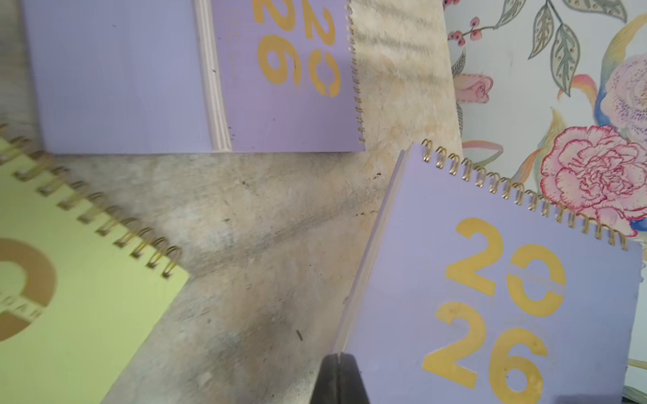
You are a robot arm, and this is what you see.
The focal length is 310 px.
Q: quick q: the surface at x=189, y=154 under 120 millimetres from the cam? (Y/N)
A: N.
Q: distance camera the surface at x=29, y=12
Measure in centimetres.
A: Depth: 14.1 centimetres.
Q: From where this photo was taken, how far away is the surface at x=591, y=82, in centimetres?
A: 40.1 centimetres or so.
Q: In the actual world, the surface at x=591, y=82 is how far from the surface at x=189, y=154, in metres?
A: I'd say 0.515 metres.
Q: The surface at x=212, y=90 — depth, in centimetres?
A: Roughly 18.9 centimetres.
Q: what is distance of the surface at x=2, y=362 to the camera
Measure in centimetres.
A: Estimated at 12.7 centimetres.
